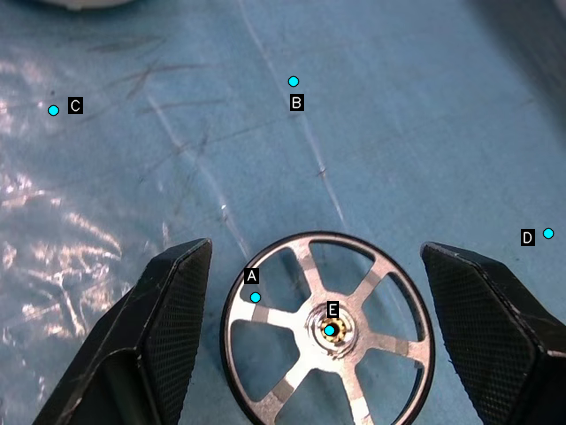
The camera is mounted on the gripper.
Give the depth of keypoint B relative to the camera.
approximately 20.7 cm
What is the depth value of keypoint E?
approximately 11.8 cm
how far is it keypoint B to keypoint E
approximately 14.8 cm
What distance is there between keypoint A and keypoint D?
approximately 23.4 cm
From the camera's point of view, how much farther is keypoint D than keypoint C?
approximately 10.4 cm
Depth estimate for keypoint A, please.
approximately 14.7 cm
